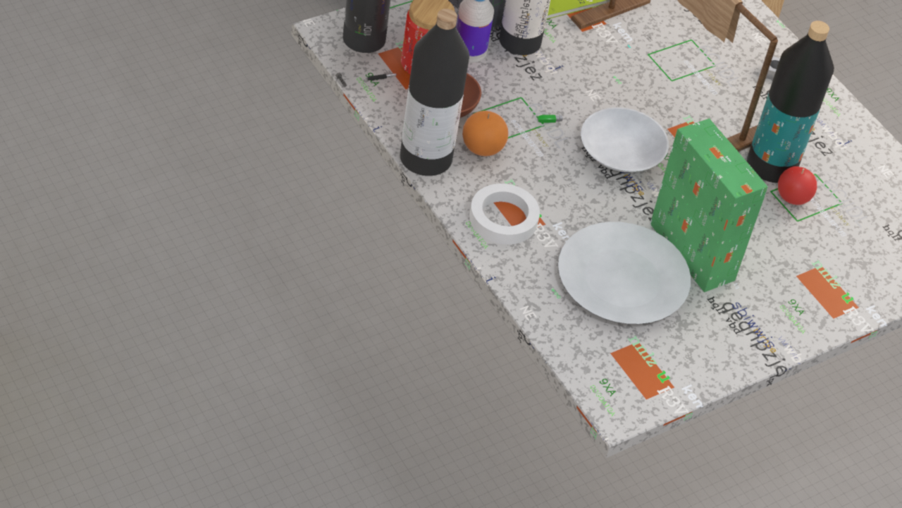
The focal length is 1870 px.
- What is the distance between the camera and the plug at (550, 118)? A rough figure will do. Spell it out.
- three hundred seventeen centimetres
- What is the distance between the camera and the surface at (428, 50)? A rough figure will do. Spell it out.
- two hundred eighty-nine centimetres
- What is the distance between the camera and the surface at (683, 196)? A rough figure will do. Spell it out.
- two hundred ninety-three centimetres
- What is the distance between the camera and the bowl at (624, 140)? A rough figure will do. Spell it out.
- three hundred seventeen centimetres
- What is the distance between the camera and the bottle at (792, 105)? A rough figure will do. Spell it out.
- three hundred two centimetres
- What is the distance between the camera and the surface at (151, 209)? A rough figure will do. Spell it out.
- four hundred six centimetres
